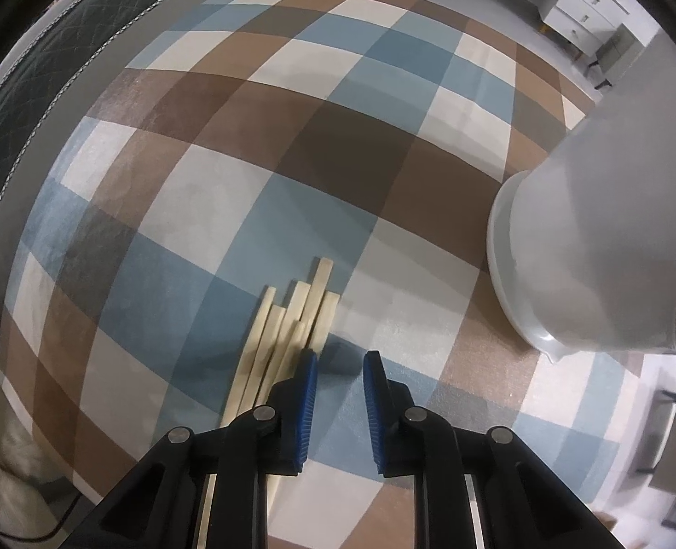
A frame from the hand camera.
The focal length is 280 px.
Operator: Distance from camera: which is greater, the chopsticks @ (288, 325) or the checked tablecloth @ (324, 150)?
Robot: the checked tablecloth
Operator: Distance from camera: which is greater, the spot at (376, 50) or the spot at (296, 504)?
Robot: the spot at (376, 50)
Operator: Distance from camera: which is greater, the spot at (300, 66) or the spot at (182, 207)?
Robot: the spot at (300, 66)
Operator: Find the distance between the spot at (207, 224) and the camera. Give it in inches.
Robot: 5.5in
